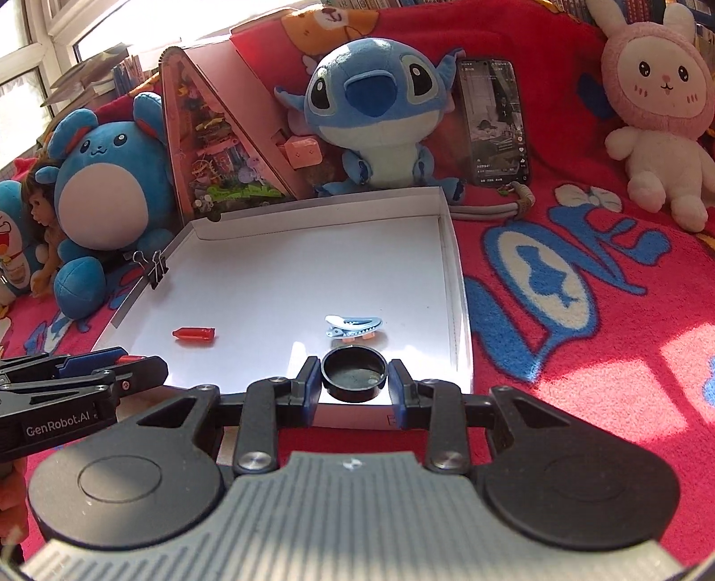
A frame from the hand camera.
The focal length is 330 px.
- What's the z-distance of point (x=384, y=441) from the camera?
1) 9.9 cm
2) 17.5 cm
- 2
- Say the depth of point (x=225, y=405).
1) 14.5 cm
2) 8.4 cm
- 2
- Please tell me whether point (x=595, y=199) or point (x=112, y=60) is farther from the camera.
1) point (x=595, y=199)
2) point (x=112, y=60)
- 2
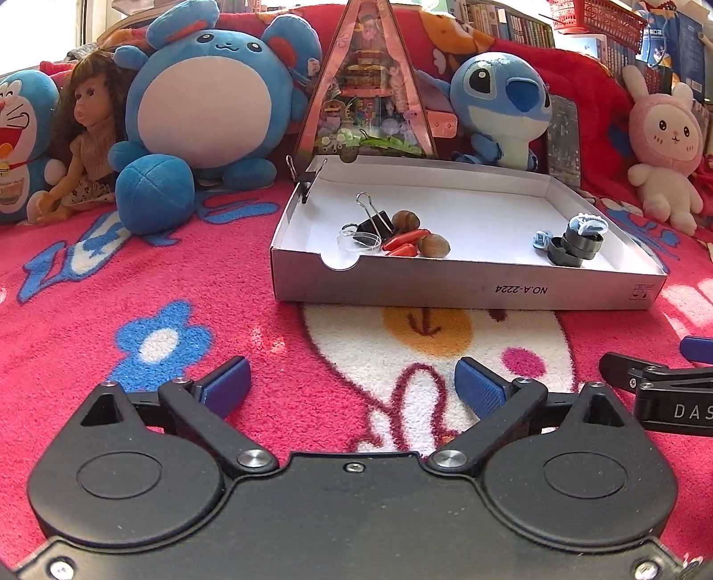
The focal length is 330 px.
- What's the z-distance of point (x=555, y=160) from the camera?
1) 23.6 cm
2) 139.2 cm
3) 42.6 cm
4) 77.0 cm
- 3
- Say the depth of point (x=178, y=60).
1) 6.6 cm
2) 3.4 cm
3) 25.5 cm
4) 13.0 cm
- 3
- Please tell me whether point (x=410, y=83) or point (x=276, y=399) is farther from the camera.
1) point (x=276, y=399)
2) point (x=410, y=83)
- 2
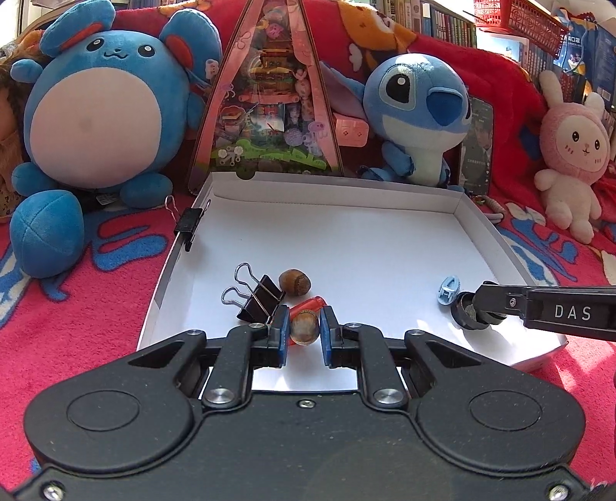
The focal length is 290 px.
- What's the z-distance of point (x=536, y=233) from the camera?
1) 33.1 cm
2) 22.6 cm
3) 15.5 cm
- 1
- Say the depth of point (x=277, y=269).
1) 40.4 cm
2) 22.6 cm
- 2
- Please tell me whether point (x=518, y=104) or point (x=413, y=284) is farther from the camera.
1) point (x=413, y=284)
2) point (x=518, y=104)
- 2
